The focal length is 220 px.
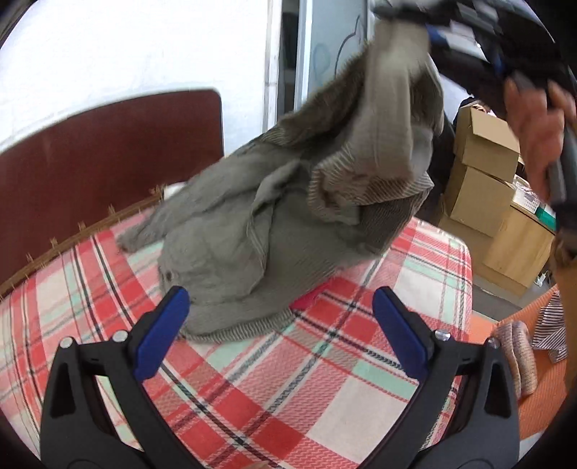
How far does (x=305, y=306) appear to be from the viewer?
10.77 inches

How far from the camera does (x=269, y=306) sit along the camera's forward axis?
0.833 ft

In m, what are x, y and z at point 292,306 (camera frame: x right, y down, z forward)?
(0.013, 0.097, 0.271)

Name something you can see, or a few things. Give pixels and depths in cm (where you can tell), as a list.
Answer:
- dark wooden headboard (90, 154)
- red plaid bedspread (288, 389): 18.4 cm
- grey striped shirt (288, 224)

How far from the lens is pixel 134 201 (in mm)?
416

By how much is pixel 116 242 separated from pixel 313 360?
1.277 feet

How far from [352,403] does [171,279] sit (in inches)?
10.72

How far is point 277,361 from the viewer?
21.1 centimetres

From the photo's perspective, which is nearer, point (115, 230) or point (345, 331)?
point (345, 331)

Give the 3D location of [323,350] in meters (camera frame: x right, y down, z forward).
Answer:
(0.047, 0.136, 0.224)

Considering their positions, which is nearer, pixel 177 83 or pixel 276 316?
pixel 276 316

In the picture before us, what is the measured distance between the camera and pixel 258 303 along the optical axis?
254mm

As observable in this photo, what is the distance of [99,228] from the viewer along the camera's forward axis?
0.354m

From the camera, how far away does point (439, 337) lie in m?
0.063

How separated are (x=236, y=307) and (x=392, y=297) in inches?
7.80

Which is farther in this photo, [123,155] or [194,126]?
[194,126]

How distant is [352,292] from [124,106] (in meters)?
0.531

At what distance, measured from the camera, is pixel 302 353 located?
0.221 meters
